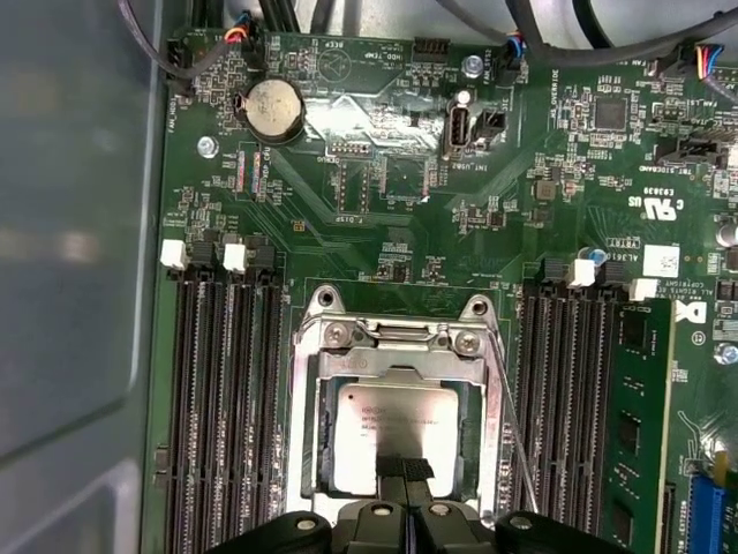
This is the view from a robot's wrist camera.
> From the camera, how far is the motherboard at (381, 196), in mm? Just the number.
166
> What's the camera depth reading for the point at (158, 471), in mm? Just the number.
165
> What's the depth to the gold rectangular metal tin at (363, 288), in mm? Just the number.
not in frame
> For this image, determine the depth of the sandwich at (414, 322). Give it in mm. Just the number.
no sandwich visible
